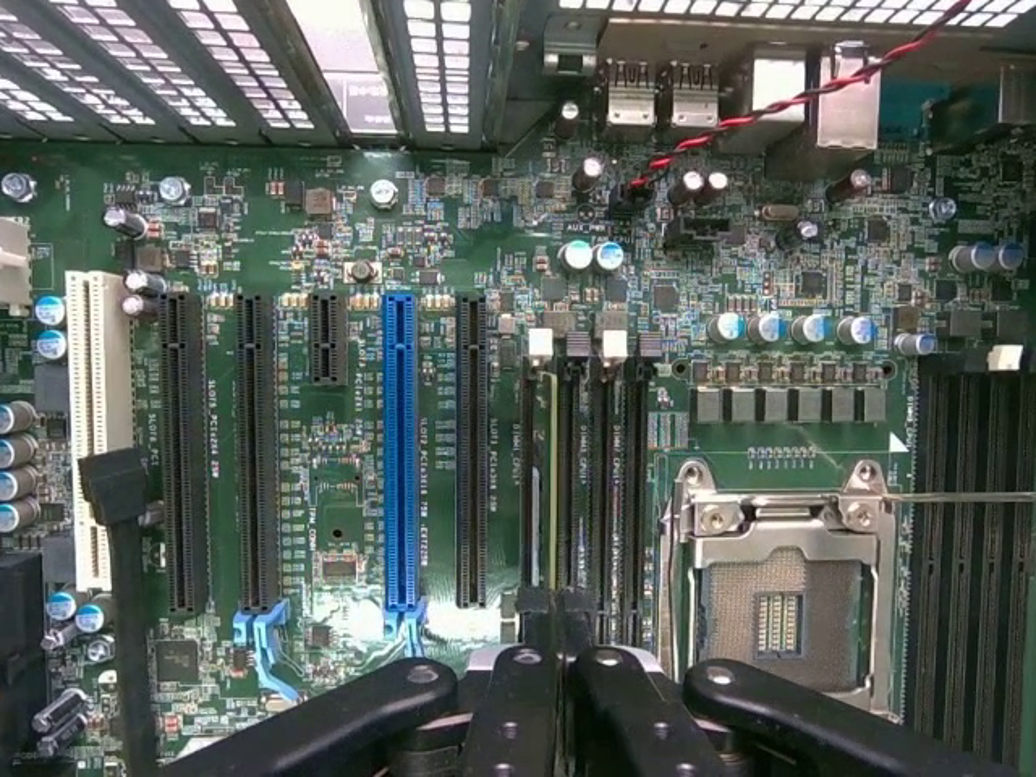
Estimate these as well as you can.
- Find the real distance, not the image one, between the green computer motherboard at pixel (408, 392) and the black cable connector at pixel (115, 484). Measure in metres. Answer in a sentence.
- The estimated distance from the black cable connector at pixel (115, 484) to the green computer motherboard at pixel (408, 392) is 0.079 metres.
